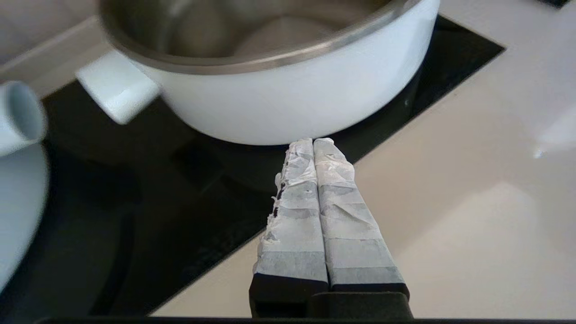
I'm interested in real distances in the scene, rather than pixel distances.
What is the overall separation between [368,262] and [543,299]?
210 millimetres

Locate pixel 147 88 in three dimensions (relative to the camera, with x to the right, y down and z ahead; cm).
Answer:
(-11.8, -6.5, 24.3)

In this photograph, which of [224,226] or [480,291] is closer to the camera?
[480,291]

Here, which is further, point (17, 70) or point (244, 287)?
point (17, 70)

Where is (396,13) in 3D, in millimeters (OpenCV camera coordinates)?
(70, -99, 187)

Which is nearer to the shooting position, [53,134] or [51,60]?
[53,134]

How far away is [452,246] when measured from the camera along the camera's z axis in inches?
8.95

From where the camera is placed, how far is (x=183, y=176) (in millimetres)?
296

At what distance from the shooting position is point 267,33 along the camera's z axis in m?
0.37

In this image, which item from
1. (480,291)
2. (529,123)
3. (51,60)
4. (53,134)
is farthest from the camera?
(51,60)

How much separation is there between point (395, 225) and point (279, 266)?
0.19 meters

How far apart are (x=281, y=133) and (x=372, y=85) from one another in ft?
0.29

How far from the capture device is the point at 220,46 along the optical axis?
370 mm

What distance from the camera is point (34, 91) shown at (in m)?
0.43

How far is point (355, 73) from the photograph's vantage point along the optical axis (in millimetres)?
219

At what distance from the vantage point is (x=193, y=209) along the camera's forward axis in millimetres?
278

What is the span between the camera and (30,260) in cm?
28.2

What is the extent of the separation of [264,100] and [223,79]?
0.04 metres

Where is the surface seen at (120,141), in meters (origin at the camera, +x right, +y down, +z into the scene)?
(-0.191, -0.028, 0.331)

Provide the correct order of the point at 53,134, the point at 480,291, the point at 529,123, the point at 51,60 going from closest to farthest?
the point at 480,291 → the point at 529,123 → the point at 53,134 → the point at 51,60

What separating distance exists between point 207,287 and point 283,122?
0.504 feet

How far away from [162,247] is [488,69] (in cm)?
36.3

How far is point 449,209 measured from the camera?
0.789 feet
